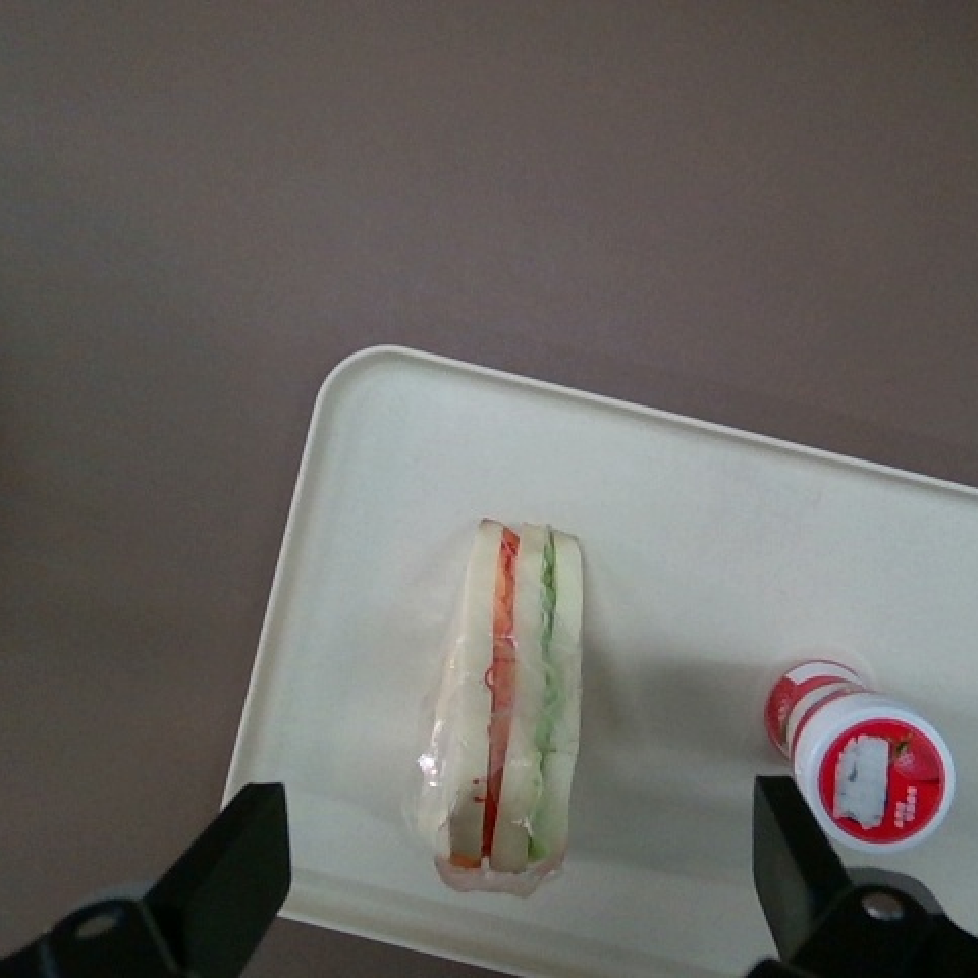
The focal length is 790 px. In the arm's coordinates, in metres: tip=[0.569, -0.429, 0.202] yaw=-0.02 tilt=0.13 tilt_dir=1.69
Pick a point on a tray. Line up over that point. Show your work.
Tray: at (742, 555)
Where the gripper would land: (548, 615)
Error right in the picture ~ 0.086 m
Error up in the picture ~ 0.019 m
Picture right, in the arm's axes = (cos(yaw), sin(yaw)) = (cos(-0.02), sin(-0.02)) = (1.000, -0.020)
Picture up, in the arm's axes = (-sin(yaw), cos(yaw)) = (0.020, 1.000)
Move = error right * picture right + error up * picture up = 0.086 * (1.000, -0.020) + 0.019 * (0.020, 1.000) = (0.086, 0.017) m
Target = tip + move = (0.569, -0.429) + (0.086, 0.017) = (0.655, -0.412) m
Distance to move = sqrt(0.086**2 + 0.017**2) = 0.088 m
Lined up to begin with (within 0.02 m)? 0.088 >= 0.02, so no
